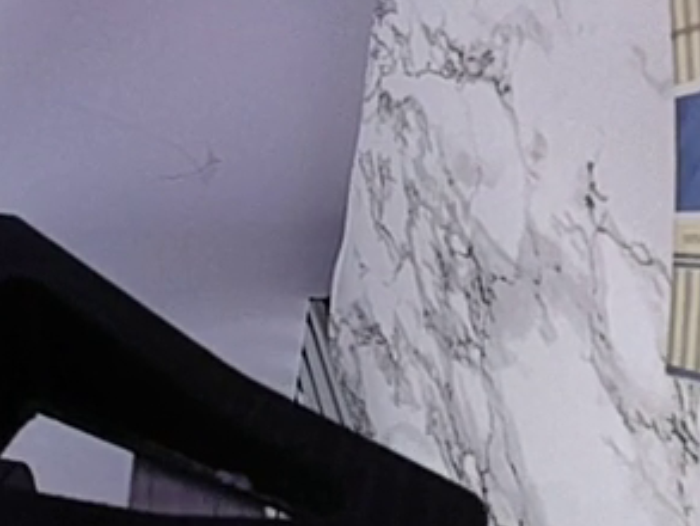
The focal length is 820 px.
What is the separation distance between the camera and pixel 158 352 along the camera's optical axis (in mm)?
98

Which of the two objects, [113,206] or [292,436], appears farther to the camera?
[113,206]

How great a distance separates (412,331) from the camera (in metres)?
0.387

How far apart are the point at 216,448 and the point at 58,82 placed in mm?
437

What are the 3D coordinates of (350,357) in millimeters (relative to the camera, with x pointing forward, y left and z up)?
(492, 0, -56)

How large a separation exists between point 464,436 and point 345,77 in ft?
0.893

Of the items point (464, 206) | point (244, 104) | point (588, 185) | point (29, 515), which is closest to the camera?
point (29, 515)

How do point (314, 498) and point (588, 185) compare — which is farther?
point (588, 185)

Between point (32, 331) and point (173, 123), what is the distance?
424mm

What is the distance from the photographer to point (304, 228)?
56.9 cm

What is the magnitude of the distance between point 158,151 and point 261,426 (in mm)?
448

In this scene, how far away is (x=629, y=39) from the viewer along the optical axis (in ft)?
0.705

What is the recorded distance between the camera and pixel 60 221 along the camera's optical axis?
0.527m

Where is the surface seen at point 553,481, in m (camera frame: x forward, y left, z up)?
(0.250, -0.066, -0.067)

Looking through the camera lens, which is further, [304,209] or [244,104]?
[304,209]

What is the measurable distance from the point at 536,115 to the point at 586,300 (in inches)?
2.63

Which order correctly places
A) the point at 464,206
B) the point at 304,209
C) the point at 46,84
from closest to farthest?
the point at 464,206
the point at 46,84
the point at 304,209

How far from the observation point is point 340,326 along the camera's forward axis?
509 mm

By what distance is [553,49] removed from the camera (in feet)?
0.846

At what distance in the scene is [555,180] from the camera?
0.846ft

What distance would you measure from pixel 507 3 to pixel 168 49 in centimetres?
25.7

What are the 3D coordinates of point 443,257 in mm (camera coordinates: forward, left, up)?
(352, -40, 3)

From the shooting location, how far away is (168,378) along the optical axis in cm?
9.6
